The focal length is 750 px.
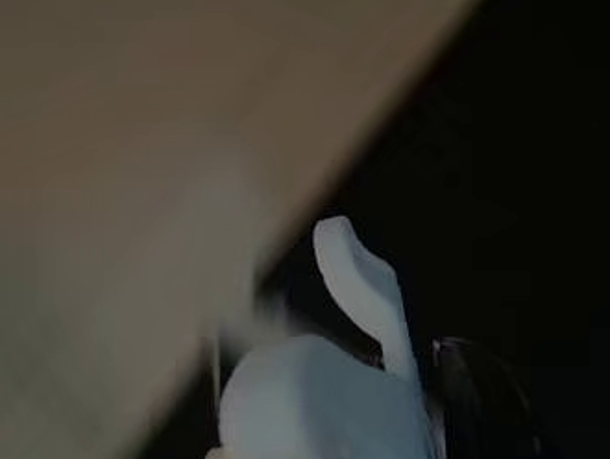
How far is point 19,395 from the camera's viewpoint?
0.85 meters

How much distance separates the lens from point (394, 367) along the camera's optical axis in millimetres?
94

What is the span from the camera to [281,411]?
0.216ft

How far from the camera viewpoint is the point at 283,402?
0.07m

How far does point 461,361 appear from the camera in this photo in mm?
84

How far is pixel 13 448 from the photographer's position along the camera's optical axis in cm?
83.2

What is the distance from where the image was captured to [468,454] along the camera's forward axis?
0.07m

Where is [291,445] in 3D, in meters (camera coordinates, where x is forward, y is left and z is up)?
(0.064, 0.001, -0.019)

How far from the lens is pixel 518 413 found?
0.08m

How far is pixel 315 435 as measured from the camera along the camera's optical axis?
2.56 inches
